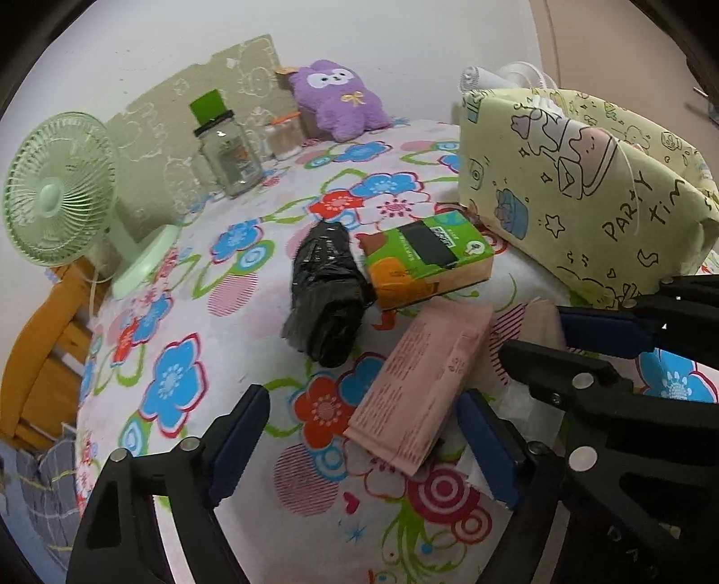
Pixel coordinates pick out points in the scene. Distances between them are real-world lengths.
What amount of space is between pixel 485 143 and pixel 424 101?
665 millimetres

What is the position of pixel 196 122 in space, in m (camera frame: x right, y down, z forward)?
(-0.319, -0.368, 0.364)

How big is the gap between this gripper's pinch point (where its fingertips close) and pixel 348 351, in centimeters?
1.9

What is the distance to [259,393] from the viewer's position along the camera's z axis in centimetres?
10.2

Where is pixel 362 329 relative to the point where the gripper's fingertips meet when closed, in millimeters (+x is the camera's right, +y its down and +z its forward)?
(0, -26, 30)

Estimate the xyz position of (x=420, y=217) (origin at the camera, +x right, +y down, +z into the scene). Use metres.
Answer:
(0.048, -0.079, 0.215)

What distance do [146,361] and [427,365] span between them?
0.251m

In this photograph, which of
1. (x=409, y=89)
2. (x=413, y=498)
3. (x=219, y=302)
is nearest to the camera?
(x=413, y=498)

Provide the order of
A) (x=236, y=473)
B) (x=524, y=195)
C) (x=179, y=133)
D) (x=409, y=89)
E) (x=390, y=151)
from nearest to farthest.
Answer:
(x=236, y=473), (x=524, y=195), (x=390, y=151), (x=179, y=133), (x=409, y=89)

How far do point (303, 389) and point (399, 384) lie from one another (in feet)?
0.183

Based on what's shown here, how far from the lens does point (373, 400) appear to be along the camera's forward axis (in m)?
0.125

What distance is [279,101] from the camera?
425 millimetres

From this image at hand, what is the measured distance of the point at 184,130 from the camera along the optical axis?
1.178 ft

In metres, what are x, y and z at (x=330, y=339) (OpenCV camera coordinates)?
(-0.014, 0.012, 0.126)

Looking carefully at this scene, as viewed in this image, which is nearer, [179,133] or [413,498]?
[413,498]

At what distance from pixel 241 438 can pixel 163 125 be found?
1.890ft

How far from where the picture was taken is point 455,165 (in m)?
0.263

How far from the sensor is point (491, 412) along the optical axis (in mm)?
87

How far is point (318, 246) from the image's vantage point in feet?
0.567

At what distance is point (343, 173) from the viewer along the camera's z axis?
1.041 feet

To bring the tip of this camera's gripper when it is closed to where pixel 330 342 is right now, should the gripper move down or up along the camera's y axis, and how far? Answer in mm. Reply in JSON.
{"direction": "up", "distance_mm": 22}

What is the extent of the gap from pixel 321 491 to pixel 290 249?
19.4 cm

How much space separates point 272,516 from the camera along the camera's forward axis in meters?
0.105

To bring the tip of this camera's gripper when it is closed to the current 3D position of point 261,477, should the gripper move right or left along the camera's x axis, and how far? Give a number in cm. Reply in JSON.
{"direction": "left", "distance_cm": 5.2}

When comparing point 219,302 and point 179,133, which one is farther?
point 179,133

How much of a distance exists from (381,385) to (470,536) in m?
0.084

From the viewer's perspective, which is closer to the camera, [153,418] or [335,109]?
[153,418]
